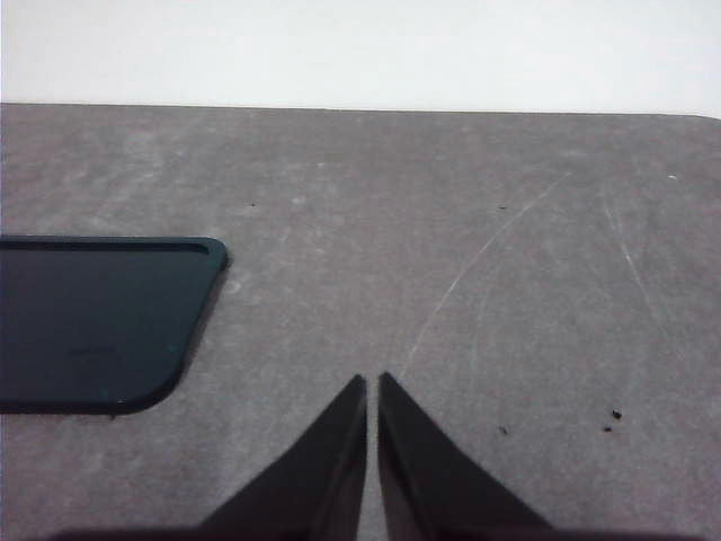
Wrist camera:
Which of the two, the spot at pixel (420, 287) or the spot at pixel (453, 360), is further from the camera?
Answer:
The spot at pixel (420, 287).
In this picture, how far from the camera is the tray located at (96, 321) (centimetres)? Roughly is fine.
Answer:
31 centimetres.
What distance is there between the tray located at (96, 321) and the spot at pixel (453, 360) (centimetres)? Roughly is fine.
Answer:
22 centimetres.
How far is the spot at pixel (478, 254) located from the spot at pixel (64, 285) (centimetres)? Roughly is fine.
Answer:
29 centimetres.
